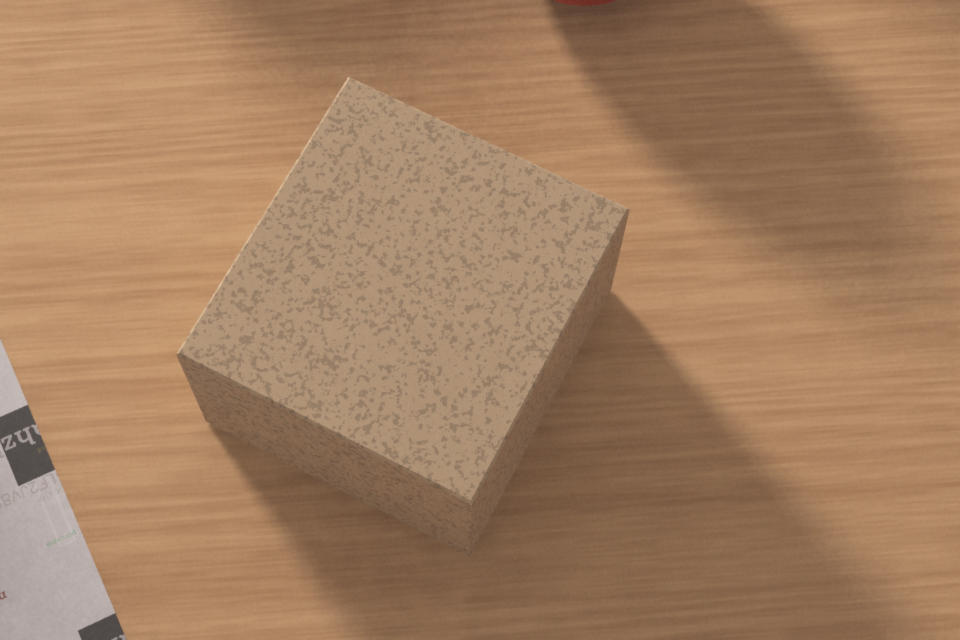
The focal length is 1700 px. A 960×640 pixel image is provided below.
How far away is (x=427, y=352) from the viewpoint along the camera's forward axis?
0.513 meters

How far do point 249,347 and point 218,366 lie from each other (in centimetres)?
1.1

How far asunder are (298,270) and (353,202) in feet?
0.093

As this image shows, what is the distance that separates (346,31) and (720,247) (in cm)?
16.0

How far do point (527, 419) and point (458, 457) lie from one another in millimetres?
39

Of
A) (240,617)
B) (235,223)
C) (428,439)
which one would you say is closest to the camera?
(428,439)

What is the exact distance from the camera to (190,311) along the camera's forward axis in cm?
58.9

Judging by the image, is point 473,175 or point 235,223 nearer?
point 473,175

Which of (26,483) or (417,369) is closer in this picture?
(417,369)

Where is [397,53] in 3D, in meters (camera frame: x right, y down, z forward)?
(-0.030, -0.098, 0.627)

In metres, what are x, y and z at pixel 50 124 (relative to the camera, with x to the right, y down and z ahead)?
(-0.155, -0.071, 0.614)

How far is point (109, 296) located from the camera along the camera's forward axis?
1.937 ft

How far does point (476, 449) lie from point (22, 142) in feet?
0.727

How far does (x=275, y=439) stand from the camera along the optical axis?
54.7 cm

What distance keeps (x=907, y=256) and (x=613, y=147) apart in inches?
4.38

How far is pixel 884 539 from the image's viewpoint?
564 millimetres

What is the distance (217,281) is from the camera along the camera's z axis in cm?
59.3

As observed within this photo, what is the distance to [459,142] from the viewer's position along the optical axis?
1.766ft

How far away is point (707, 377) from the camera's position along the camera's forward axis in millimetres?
583

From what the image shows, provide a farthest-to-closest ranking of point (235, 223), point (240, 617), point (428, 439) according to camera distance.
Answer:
point (235, 223) > point (240, 617) > point (428, 439)

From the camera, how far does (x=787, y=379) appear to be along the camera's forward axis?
1.913 feet

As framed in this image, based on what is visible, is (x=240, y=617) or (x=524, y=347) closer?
(x=524, y=347)

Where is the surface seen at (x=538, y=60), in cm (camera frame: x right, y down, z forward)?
(2.2, -9.6, 62.6)
